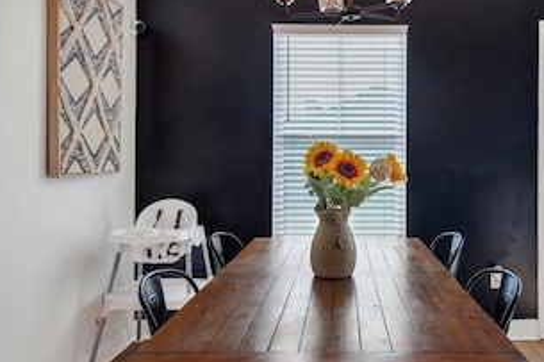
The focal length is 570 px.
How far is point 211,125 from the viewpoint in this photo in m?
3.96

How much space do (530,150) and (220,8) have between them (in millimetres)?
2311

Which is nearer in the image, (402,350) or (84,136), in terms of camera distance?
(402,350)

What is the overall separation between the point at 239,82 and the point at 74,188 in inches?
50.7

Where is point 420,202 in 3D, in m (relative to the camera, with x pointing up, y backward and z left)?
(-0.15, -3.78, -1.01)

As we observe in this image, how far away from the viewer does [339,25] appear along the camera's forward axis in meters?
3.80

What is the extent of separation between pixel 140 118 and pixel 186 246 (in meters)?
1.11

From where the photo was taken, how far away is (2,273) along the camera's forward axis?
2632 millimetres

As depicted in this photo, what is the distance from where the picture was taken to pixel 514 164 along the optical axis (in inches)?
145

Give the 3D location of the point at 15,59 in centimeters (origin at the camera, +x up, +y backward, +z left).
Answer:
(54, -271, 111)

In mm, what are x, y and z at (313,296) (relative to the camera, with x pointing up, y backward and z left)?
(-361, -1785, -134)

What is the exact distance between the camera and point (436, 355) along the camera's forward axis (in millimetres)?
1218

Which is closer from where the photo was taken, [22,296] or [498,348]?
[498,348]

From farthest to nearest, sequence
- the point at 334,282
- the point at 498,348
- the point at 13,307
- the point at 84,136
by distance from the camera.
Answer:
the point at 84,136 → the point at 13,307 → the point at 334,282 → the point at 498,348

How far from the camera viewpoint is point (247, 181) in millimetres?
3941

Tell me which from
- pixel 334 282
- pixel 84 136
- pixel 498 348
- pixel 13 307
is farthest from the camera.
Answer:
pixel 84 136

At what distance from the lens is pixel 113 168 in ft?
12.0

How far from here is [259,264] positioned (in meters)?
2.32

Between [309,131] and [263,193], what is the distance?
1.73 ft

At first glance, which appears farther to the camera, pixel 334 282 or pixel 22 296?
pixel 22 296

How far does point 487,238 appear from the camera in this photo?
3.72m

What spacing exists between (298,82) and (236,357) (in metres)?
2.82

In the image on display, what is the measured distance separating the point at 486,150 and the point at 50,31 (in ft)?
8.77
